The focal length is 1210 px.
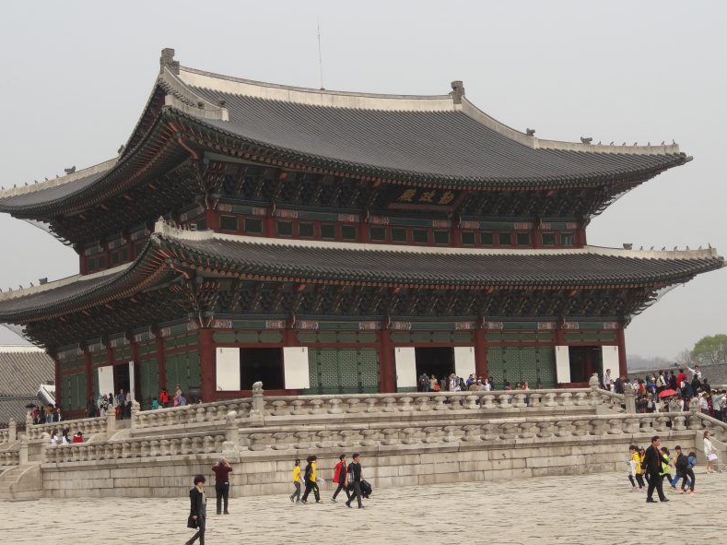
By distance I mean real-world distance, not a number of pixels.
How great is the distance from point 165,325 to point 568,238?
61.8 ft

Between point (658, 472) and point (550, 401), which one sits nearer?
point (658, 472)

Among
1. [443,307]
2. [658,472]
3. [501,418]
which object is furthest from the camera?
[443,307]

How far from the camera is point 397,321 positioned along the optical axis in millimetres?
46790

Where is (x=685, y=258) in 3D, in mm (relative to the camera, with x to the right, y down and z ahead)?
(13988, -607, 53016)

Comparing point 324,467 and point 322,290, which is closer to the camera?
point 324,467

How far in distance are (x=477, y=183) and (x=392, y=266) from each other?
18.5 feet

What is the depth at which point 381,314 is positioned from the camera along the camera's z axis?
46426mm

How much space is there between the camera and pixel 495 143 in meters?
57.5

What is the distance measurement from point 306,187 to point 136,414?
39.9ft

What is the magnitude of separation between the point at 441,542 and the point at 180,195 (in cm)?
2763

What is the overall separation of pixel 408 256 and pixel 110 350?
12.8 meters

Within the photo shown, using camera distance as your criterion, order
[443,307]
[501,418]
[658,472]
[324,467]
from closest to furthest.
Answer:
[658,472], [324,467], [501,418], [443,307]

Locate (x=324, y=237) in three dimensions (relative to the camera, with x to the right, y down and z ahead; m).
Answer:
(-1.52, -1.37, 47.43)

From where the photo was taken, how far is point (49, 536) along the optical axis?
2511cm

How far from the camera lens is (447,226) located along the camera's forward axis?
168 feet

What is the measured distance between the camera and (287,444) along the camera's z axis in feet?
103

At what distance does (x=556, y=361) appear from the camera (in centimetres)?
5020

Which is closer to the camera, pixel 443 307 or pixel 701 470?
pixel 701 470

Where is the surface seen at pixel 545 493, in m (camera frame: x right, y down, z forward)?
(4.38, 5.31, 29.34)

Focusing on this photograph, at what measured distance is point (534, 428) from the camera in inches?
1370

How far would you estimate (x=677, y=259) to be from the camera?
5295cm

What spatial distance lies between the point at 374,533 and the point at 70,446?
55.3 feet
